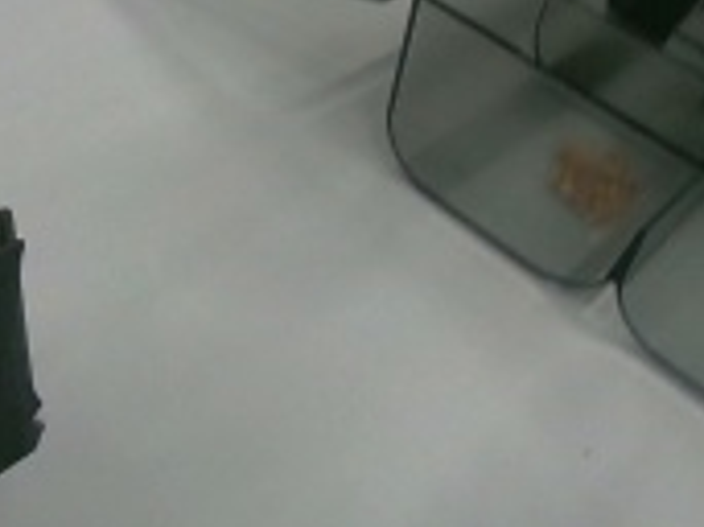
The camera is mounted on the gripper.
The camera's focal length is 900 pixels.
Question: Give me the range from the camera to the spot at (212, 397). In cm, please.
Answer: 15.5 cm.

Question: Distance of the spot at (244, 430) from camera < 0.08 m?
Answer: Nope.

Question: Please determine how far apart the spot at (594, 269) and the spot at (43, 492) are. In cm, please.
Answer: 10.8 cm.

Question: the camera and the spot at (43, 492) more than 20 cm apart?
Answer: Nope.

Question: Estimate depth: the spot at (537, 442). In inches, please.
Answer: 6.3 in.

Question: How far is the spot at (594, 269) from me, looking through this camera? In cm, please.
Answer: 17.7 cm.

